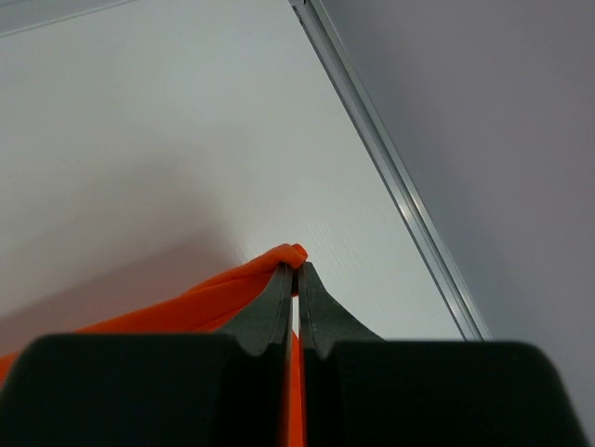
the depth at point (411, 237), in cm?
36.4 cm
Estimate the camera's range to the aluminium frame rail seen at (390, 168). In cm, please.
40.1 cm
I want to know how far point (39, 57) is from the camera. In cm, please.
28.0 cm
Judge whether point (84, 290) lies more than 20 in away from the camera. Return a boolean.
false
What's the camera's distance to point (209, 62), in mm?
322 mm
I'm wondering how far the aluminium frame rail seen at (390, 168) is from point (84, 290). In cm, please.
31.5 cm
